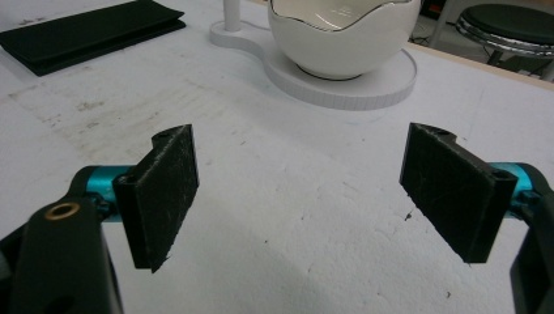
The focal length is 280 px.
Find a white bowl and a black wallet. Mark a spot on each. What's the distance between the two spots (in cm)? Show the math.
White bowl: pixel (339, 35), depth ≈ 21.9 cm
Black wallet: pixel (52, 45), depth ≈ 30.2 cm
Difference across the image ≈ 29.0 cm
Depth difference = 30.2 - 21.9 = 8.3 cm
Distance = √(difference across the image² + depth difference²) = √(29.0² + 8.3²) = 30.2 cm
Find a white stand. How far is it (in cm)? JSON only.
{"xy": [378, 89], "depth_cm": 26.7}
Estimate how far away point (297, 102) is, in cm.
27.0
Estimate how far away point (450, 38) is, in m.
2.04
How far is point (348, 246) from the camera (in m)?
0.16
